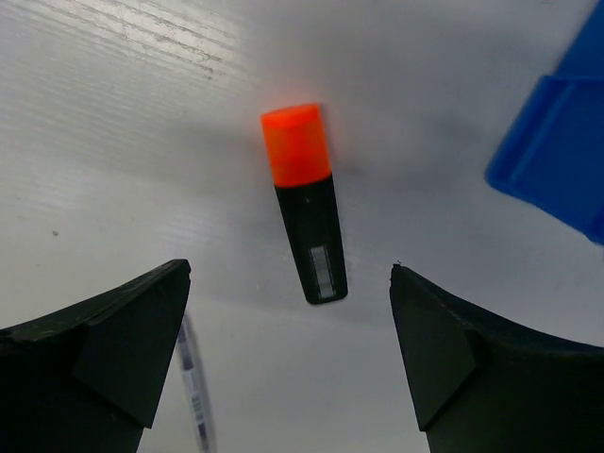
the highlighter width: 1.0 inches
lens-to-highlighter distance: 6.2 inches
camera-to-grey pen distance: 9.0 inches
